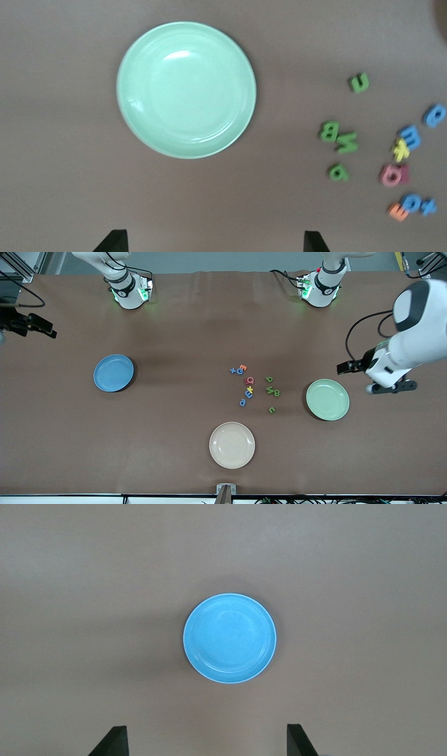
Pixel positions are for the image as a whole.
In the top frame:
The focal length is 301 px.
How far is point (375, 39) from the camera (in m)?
0.44
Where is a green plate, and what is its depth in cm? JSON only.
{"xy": [186, 87], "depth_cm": 45.3}
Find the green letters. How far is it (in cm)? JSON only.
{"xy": [339, 139], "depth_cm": 48.2}
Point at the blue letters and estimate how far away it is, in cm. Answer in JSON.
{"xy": [412, 139], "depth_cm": 48.7}
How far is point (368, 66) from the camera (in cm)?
45.4
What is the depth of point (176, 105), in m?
0.46
